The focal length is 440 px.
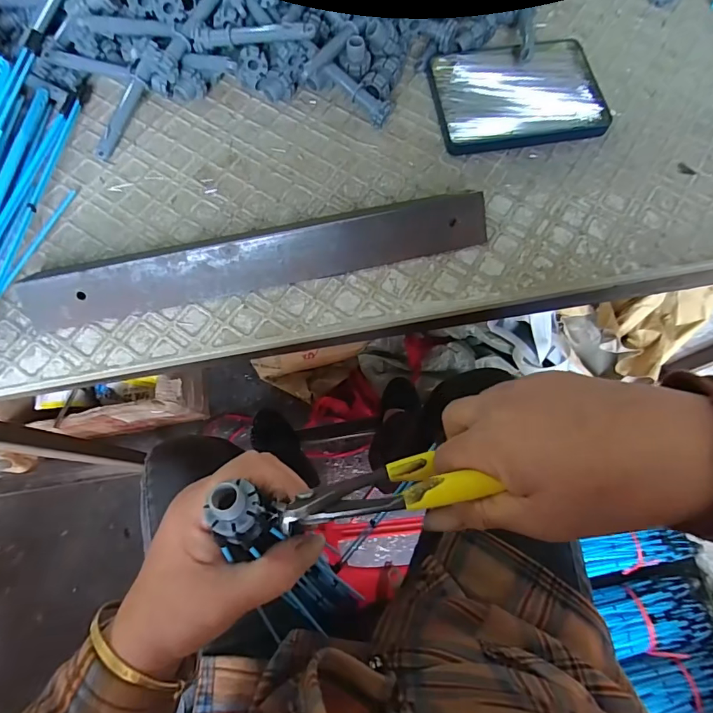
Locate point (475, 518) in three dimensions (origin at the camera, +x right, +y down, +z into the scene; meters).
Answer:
(0.057, 0.077, 0.209)

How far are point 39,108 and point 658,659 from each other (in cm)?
121.9

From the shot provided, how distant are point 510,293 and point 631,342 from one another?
605 mm

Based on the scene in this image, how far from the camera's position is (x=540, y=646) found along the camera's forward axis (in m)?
0.352

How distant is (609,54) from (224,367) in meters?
0.926

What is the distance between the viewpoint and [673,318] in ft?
2.545

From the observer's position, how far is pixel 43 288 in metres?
0.287

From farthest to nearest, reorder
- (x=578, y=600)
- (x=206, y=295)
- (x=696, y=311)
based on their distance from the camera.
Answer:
(x=696, y=311) → (x=578, y=600) → (x=206, y=295)

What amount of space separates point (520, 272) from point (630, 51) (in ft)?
0.791

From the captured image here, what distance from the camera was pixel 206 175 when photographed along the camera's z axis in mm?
339

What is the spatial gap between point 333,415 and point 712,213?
822 mm

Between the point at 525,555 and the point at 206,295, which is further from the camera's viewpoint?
the point at 525,555

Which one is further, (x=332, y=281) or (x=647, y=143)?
(x=647, y=143)

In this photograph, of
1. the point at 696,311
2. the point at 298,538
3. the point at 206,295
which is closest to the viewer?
the point at 298,538

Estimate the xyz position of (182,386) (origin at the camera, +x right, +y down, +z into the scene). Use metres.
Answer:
(-0.356, 0.060, 0.894)

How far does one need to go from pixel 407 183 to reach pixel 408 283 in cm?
8.5

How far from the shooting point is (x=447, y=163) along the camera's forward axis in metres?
0.340

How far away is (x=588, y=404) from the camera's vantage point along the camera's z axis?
18.8 centimetres

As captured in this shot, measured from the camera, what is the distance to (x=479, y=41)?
361mm

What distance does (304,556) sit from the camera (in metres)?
0.222

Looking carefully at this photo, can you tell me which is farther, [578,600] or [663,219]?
[578,600]

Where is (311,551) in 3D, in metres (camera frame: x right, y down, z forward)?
(-0.023, 0.101, 0.225)

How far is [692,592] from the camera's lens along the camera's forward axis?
0.896 m
